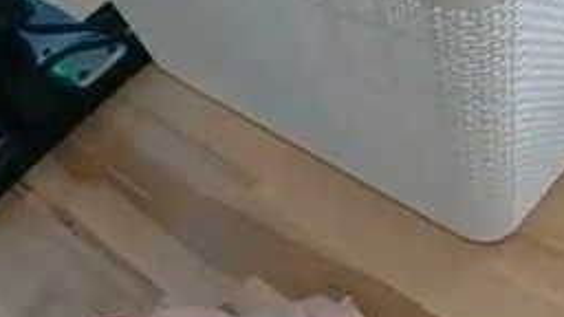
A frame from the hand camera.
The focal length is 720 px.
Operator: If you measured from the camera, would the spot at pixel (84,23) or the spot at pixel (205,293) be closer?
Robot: The spot at pixel (205,293).
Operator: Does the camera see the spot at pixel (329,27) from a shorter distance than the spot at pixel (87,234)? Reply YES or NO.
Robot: YES.
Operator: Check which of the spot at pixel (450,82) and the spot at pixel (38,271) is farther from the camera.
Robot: The spot at pixel (38,271).
